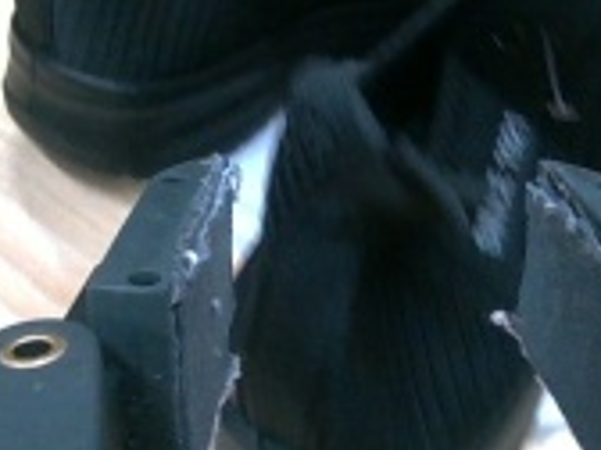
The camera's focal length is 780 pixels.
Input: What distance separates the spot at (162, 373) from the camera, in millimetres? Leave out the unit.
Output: 76
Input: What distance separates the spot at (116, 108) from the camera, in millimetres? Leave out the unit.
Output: 251
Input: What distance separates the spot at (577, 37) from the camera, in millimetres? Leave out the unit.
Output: 225
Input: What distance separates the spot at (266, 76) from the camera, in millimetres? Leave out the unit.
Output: 282
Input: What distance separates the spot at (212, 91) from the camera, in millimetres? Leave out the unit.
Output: 265
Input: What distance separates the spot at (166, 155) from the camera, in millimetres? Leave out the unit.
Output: 266
